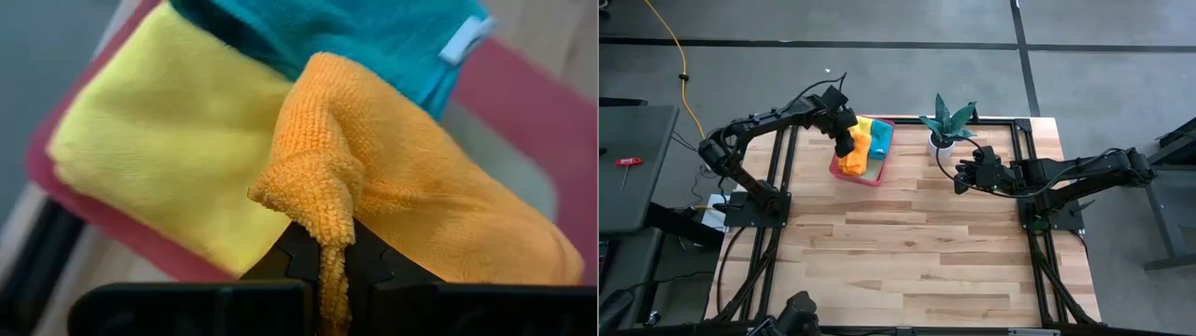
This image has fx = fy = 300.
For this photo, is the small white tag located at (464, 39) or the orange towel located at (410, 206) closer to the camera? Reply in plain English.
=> Comparing the small white tag located at (464, 39) and the orange towel located at (410, 206), the smaller distance from the camera belongs to the orange towel.
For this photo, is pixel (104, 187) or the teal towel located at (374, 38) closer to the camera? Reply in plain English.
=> Comparing pixel (104, 187) and the teal towel located at (374, 38), the smaller distance from the camera belongs to pixel (104, 187).
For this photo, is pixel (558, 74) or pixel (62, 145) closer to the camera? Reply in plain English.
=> Comparing pixel (558, 74) and pixel (62, 145), the smaller distance from the camera belongs to pixel (62, 145).
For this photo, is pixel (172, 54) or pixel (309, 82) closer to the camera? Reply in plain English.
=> Comparing pixel (172, 54) and pixel (309, 82), the smaller distance from the camera belongs to pixel (309, 82).
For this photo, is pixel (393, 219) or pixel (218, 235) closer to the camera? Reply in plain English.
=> Comparing pixel (393, 219) and pixel (218, 235), the smaller distance from the camera belongs to pixel (393, 219).
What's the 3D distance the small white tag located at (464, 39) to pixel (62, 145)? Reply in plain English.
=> In the real scene, the small white tag located at (464, 39) and pixel (62, 145) are separated by 19.8 centimeters, point to point.
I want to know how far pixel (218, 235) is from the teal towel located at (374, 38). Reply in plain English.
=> distance from pixel (218, 235) to the teal towel located at (374, 38) is roughly 13.2 centimeters
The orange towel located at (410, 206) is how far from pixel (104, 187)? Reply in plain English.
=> The actual distance between pixel (104, 187) and the orange towel located at (410, 206) is close to 13.6 centimeters.
